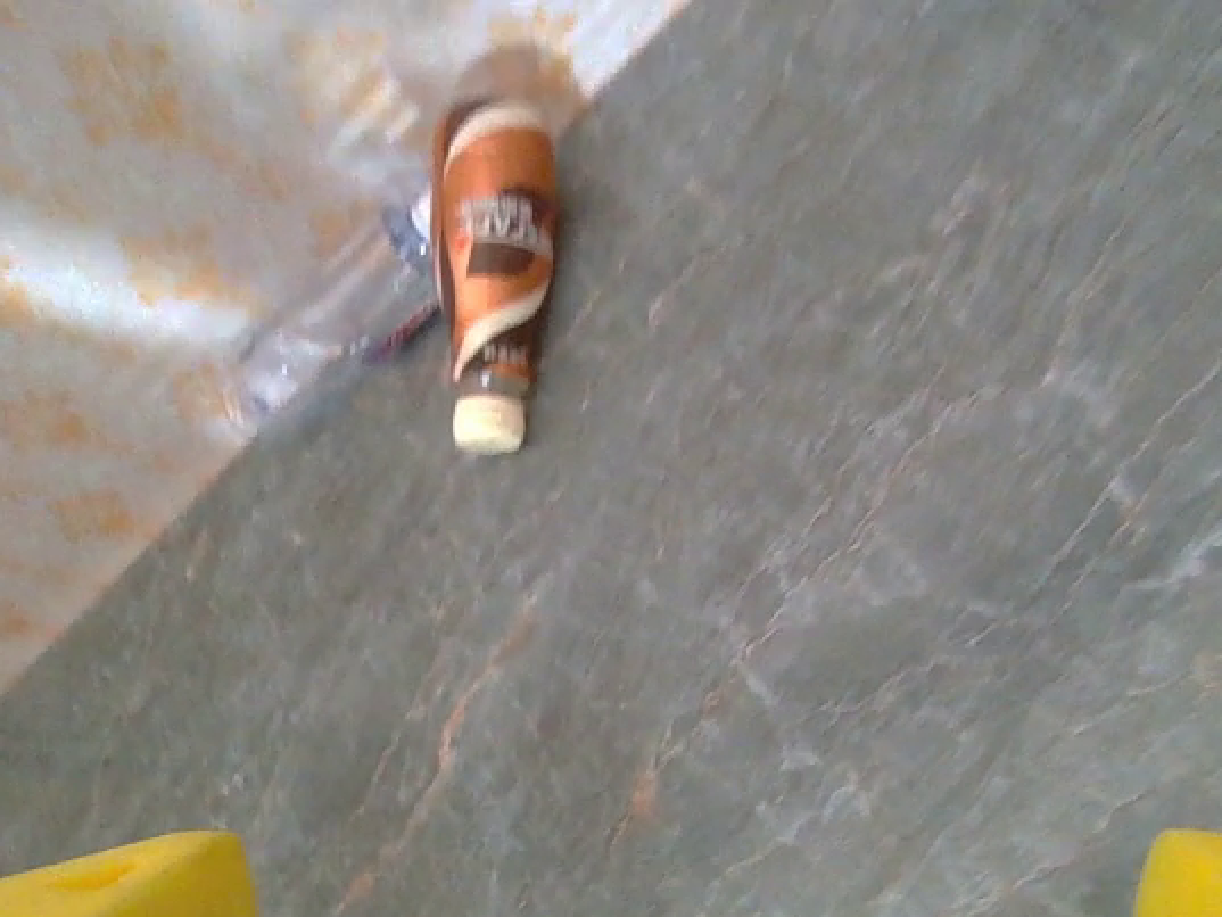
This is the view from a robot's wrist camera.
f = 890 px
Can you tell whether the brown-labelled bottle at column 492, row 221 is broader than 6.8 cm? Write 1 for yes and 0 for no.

0

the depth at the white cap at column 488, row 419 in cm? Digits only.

41

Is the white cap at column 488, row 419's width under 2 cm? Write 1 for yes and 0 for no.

0

